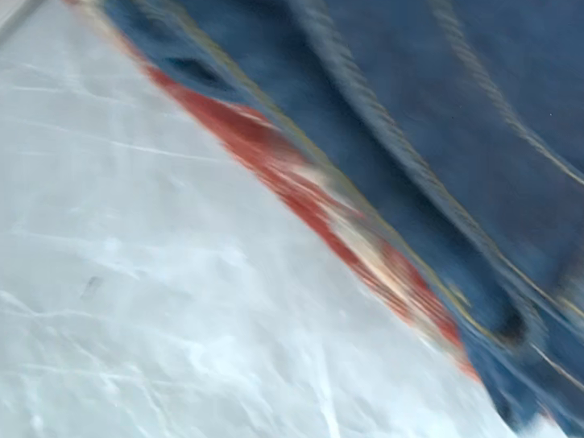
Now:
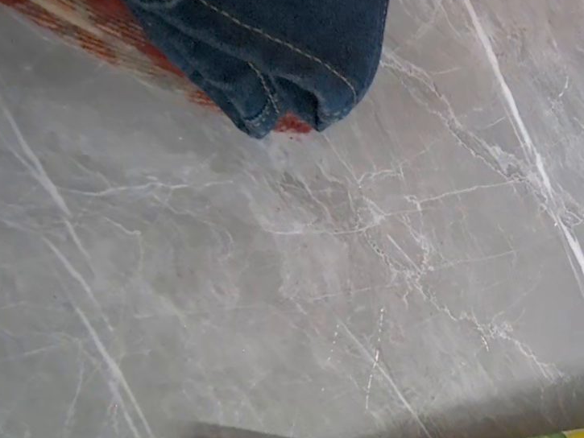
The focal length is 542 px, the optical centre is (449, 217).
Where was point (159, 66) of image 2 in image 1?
[442, 333]
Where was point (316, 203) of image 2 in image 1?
out of view
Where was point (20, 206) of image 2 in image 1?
[306, 436]
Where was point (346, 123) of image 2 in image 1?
hidden
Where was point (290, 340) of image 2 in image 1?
out of view
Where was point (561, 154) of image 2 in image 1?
out of view
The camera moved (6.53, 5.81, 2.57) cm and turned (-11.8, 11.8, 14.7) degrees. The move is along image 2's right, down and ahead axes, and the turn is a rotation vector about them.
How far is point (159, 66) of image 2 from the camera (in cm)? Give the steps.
Match in image 1: (442, 333)
Lens distortion: small, but non-square pixels can throw off triangulation
Estimated depth ≈ 20.6 cm
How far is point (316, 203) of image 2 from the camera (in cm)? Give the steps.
Match in image 1: out of view, so can't triangulate
Estimated depth ≈ 23.4 cm
